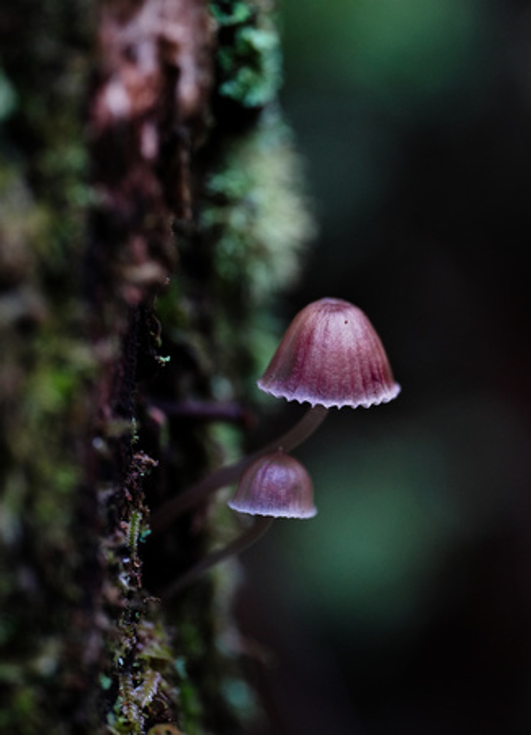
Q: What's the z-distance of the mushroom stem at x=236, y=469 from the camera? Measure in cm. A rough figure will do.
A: About 11 cm.
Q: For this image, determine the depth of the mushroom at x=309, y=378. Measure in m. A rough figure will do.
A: About 0.10 m.
